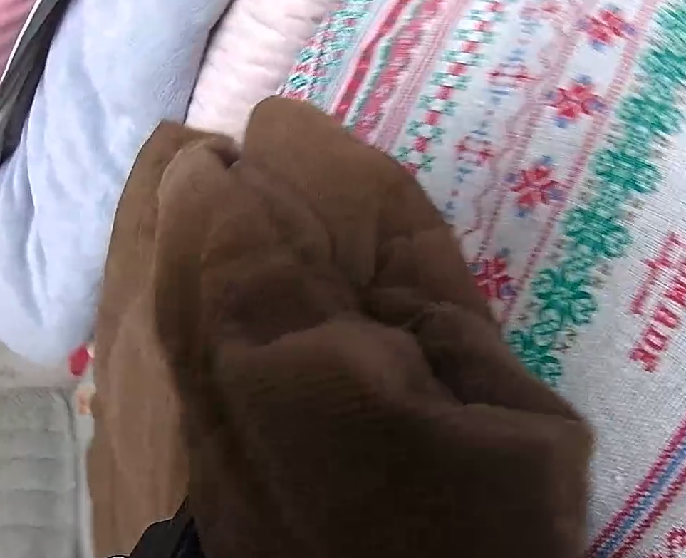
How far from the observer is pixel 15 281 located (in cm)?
40.7

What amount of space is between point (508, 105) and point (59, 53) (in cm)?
36.1

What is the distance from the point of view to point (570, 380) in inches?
3.18

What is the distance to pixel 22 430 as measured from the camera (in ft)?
3.817

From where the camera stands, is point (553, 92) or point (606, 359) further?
point (553, 92)

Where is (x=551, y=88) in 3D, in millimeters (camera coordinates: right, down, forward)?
(55, -55, 102)

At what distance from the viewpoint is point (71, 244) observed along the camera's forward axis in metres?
0.382

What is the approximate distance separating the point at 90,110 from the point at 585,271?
0.367 m

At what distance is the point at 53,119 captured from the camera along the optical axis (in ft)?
1.033

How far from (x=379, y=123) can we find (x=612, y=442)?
0.134 meters

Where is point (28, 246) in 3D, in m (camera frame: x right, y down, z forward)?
(-0.348, -0.055, 0.398)

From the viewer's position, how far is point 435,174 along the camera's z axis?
130 millimetres

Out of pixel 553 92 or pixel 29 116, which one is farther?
pixel 29 116

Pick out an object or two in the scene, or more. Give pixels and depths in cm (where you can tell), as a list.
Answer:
- light blue plush blanket [89, 152]: 32.6 cm
- brown garment [352, 437]

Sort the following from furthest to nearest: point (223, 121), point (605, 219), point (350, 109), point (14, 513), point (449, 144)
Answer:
point (14, 513), point (223, 121), point (350, 109), point (449, 144), point (605, 219)

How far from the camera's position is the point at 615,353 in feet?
0.243

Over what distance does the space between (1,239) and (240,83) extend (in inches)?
13.38

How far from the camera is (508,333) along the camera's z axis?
0.316ft
